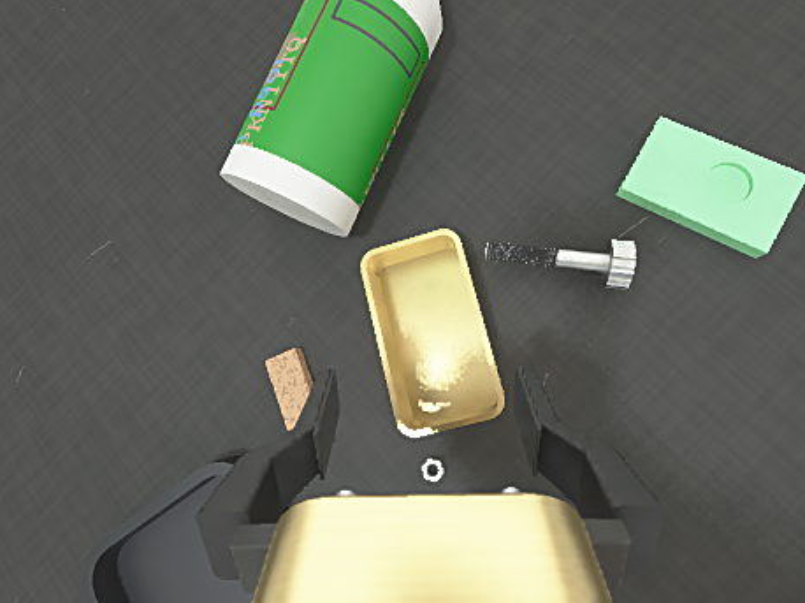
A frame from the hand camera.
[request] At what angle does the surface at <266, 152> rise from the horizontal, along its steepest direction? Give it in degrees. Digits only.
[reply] 1
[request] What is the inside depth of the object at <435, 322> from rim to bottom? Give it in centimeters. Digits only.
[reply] 2.7
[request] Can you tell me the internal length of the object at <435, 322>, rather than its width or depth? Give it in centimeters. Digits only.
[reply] 8.7
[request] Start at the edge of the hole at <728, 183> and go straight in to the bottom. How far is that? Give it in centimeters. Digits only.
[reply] 0.4
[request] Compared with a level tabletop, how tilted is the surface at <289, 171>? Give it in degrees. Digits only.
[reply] 22
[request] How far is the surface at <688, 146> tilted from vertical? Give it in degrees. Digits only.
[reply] 90
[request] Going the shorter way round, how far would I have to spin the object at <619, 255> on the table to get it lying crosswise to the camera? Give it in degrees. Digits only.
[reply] 9
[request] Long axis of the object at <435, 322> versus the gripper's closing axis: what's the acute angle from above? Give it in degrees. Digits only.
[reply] 77
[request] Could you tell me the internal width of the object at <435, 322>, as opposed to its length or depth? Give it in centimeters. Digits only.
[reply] 4.6
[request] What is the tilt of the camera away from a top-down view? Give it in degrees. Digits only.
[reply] 14
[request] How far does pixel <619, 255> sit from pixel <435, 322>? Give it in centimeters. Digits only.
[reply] 9.7
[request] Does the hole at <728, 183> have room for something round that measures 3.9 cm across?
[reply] No
